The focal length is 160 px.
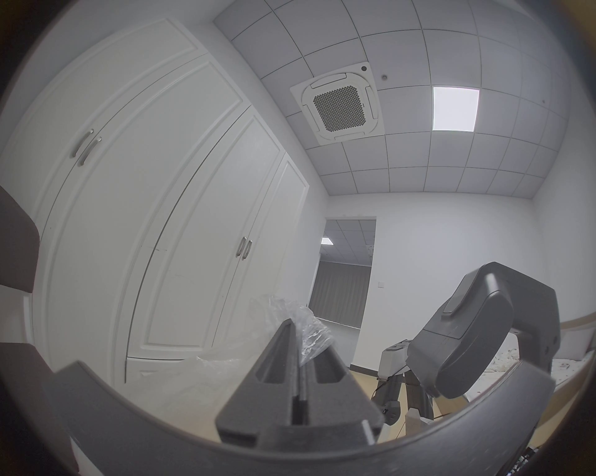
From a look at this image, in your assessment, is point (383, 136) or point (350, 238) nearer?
point (383, 136)

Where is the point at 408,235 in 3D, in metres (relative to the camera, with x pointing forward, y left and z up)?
(2.168, -1.705, 0.049)

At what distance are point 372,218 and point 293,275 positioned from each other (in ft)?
5.467

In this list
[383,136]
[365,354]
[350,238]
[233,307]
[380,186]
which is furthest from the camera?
[350,238]

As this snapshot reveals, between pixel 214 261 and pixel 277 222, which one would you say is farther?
pixel 277 222

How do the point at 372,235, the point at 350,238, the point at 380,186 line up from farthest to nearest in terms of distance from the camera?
the point at 350,238
the point at 372,235
the point at 380,186

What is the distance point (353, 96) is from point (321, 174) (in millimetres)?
1519

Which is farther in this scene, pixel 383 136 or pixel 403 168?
pixel 403 168

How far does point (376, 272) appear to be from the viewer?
2237 millimetres

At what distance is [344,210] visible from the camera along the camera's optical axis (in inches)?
116.68

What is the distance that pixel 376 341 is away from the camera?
1844 mm

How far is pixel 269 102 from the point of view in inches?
61.97

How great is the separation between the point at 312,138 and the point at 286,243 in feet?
5.787

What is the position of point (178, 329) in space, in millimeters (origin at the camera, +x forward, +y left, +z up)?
(521, 495, -379)

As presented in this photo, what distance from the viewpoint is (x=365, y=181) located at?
253.7cm

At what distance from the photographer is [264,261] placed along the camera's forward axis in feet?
3.136

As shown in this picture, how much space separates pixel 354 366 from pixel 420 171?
2.954m

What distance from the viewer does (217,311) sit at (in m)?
0.688

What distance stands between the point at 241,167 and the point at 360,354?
100.78 inches

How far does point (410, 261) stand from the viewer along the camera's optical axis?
6.640ft

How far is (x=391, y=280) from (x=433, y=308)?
0.723m

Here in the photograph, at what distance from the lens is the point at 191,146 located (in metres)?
0.534

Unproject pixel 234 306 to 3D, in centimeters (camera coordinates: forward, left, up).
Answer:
(77.7, 33.2, -35.6)
